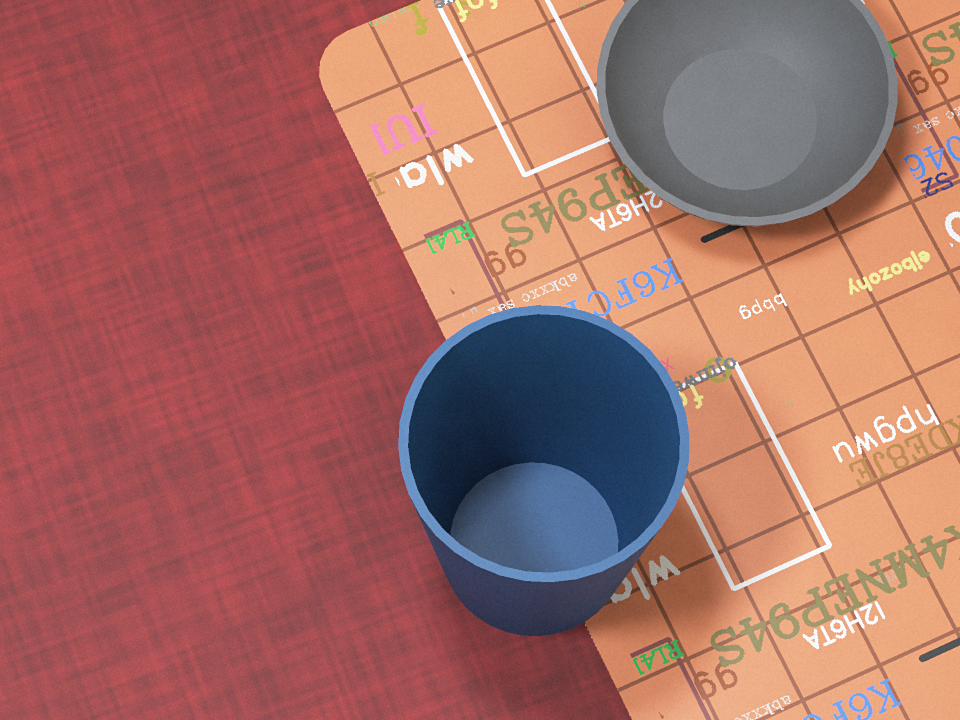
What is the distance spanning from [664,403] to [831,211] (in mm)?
163

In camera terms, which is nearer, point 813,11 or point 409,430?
point 409,430

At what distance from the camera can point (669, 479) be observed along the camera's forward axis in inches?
42.78

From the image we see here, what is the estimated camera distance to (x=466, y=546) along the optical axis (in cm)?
117.7

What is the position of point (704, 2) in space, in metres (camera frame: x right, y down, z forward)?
(0.079, -0.125, 1.231)

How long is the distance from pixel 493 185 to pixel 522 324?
0.458 feet

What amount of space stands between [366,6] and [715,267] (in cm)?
15.7

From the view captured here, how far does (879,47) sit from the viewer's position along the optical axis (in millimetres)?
1210

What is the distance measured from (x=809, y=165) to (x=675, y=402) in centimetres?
17.2

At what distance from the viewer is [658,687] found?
1166 mm

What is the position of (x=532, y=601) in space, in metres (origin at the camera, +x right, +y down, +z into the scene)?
(0.016, 0.075, 1.099)

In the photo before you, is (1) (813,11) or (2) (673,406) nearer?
(2) (673,406)

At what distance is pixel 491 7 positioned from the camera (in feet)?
4.095

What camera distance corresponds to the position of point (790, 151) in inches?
48.29

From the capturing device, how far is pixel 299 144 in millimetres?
1230

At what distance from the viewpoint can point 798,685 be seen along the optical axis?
3.827 feet

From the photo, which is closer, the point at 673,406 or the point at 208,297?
the point at 673,406
